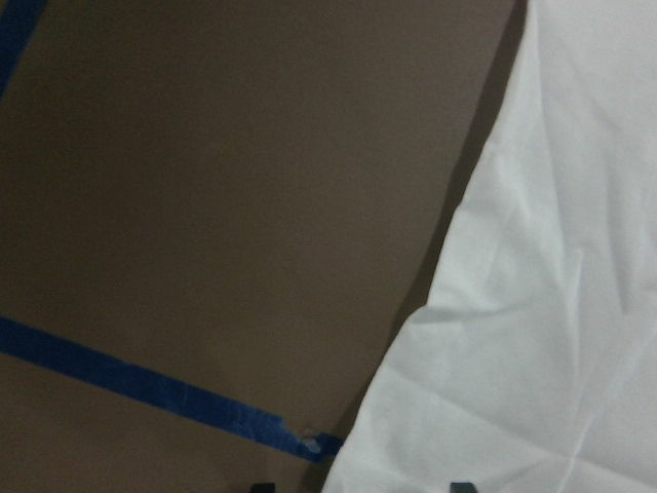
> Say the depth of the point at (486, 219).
In this image, the depth of the point at (486, 219) is roughly 16.9 centimetres.
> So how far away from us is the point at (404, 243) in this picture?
Relative to the camera, the point at (404, 243) sits at a depth of 16.5 centimetres.
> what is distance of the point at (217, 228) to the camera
The camera is separated from the point at (217, 228) by 15.5 centimetres.
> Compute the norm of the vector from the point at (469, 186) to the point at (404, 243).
In the real scene, the point at (469, 186) and the point at (404, 243) are separated by 3.1 centimetres, point to point.
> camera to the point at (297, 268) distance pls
Looking through the camera, the point at (297, 268) is about 15.9 centimetres away.
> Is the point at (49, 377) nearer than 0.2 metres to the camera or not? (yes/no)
Yes
